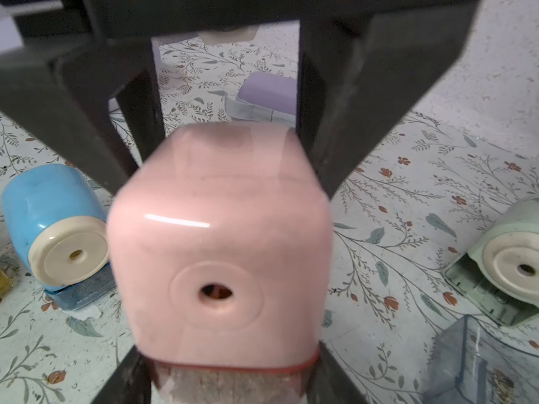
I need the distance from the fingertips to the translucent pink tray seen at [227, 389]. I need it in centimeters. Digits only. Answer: 1.4
